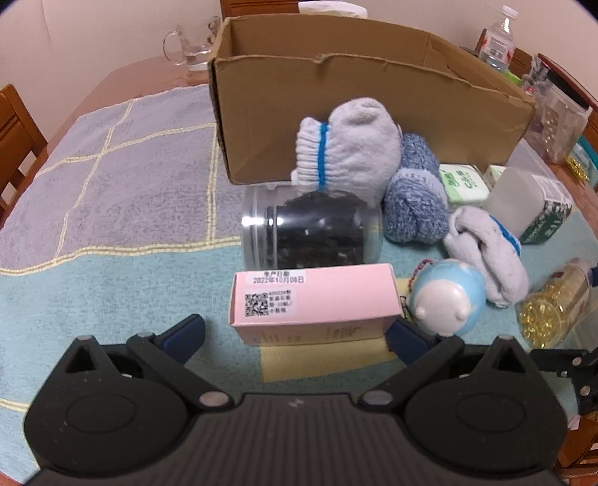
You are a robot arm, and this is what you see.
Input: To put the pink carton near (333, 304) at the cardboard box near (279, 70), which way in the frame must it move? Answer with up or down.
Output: Up
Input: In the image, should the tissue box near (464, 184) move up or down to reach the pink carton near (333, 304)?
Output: Down
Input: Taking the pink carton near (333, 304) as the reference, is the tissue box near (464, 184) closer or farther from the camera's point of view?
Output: Farther
